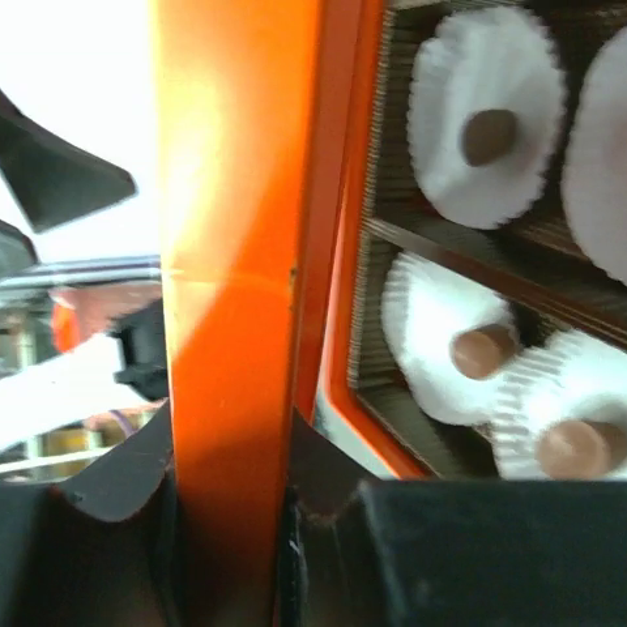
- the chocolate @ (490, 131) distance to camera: 238 mm
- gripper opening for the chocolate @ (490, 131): 24 mm
